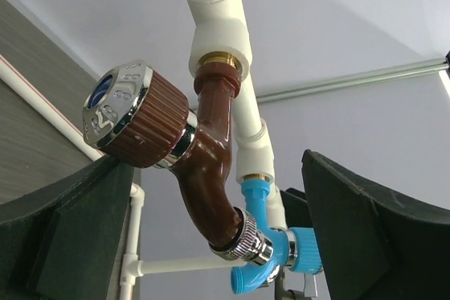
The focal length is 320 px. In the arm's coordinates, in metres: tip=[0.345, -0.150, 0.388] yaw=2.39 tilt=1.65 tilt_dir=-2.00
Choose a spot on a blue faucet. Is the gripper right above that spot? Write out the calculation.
Blue faucet: pixel (247, 277)
Going straight down, the gripper lands: left of the image
Gap right in the image ≈ 0.133 m
Gap up in the image ≈ 0.020 m
Image right, in the arm's axes = (cos(yaw), sin(yaw)) = (cos(2.39), sin(2.39)) = (-0.731, 0.683)
Image up, in the arm's axes = (-sin(yaw), cos(yaw)) = (-0.683, -0.731)
Move = gap right × image right + gap up × image up = 0.133 × (-0.731, 0.683) + 0.020 × (-0.683, -0.731) = (-0.111, 0.076) m
New position = tip + move = (0.345, -0.150) + (-0.111, 0.076) = (0.234, -0.074) m
Distance to move = √((-0.111)² + 0.076²) = 0.135 m
Lined up (within 0.02 m)? 0.135 ≥ 0.02, so no
